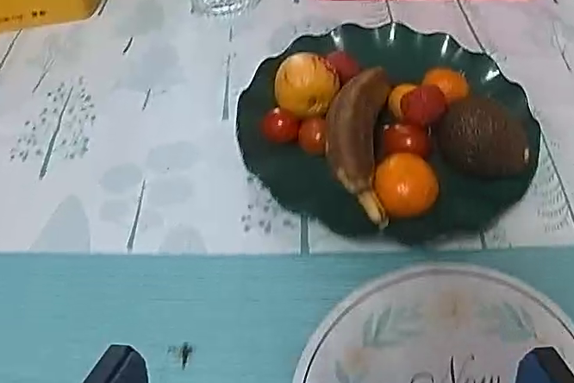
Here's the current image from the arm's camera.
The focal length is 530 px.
[request] Identify the smaller object in real life: the avocado @ (481, 136) or the orange @ (405, 185).
[reply] orange
[request] quick one: in the image, would the avocado @ (481, 136) go down or up to get to the green plate @ (467, 215)?
[reply] down
[request] Direction check: does moving the green plate @ (467, 215) to the browned banana @ (357, 134) mean going left or right in the image?
[reply] left
[request] Someone wants to drag the apple @ (306, 85) to the orange @ (405, 185). Do they drag it right or left in the picture?
[reply] right
[request] Which way along the image's horizontal axis does the browned banana @ (357, 134) need to go to meet the avocado @ (481, 136)? Reply with left or right.
[reply] right
[request] Which direction on screen, down or up, brings the green plate @ (467, 215) to the apple @ (306, 85)?
[reply] up
